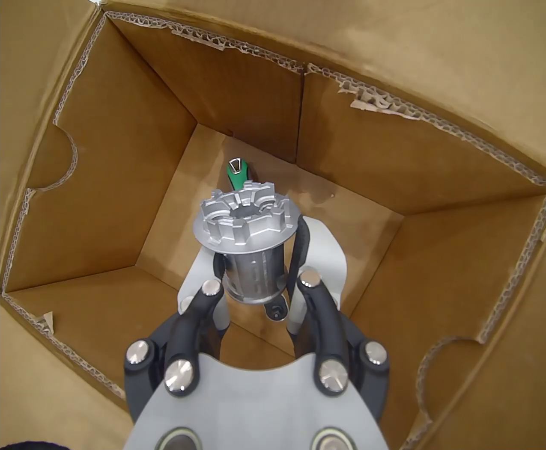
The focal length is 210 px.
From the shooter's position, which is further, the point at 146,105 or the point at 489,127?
the point at 146,105

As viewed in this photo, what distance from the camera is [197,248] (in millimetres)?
274

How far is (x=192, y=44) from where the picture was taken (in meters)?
0.125

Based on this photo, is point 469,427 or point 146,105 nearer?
point 469,427

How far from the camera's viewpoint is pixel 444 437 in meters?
0.095

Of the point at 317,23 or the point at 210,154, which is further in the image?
the point at 210,154

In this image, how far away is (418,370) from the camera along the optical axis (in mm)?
128

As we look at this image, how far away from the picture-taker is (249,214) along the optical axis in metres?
0.107

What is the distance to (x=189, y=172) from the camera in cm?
27.7

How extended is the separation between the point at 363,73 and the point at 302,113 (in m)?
0.058

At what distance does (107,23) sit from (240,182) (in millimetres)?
168

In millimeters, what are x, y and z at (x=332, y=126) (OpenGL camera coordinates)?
(43, 69, -146)

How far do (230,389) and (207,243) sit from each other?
0.181 ft

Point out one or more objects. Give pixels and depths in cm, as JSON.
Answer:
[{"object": "box", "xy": [126, 127], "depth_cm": 18.1}]

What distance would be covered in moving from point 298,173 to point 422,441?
24.3 cm

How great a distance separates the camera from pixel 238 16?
0.100 m

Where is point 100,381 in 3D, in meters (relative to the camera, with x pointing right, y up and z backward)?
(-0.115, -0.105, -0.127)

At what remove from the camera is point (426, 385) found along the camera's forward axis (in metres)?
0.118
